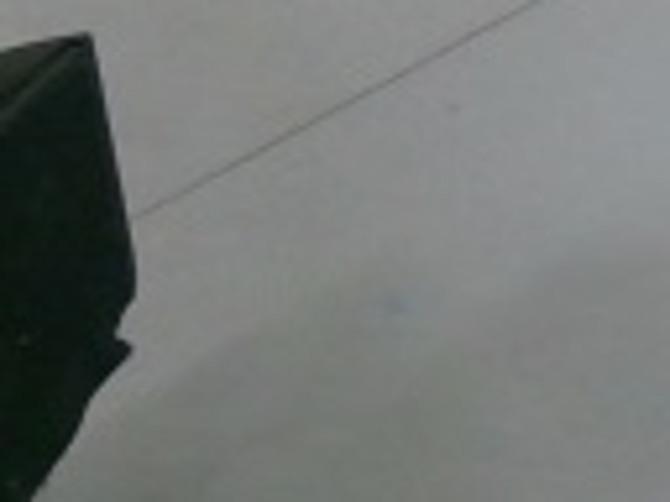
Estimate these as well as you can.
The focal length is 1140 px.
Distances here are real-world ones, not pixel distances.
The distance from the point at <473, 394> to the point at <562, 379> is 0.01 m.
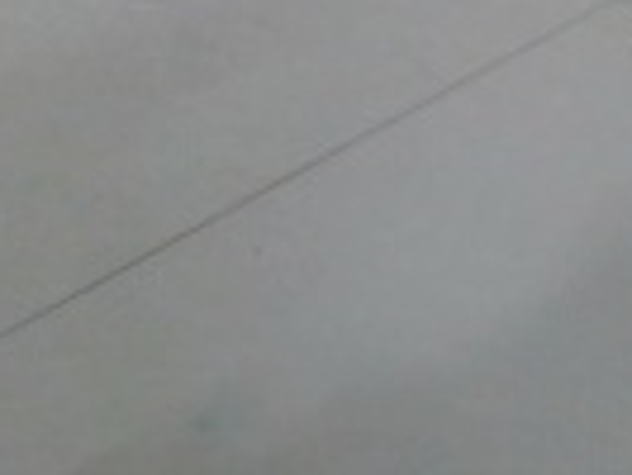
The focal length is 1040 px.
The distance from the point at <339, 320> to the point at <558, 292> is 0.03 m.
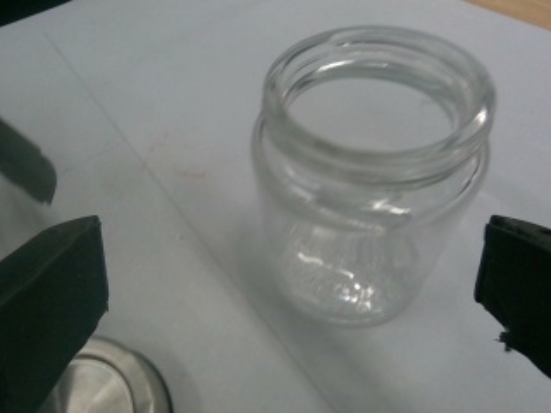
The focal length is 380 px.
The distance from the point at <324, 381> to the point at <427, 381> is 0.04 m.
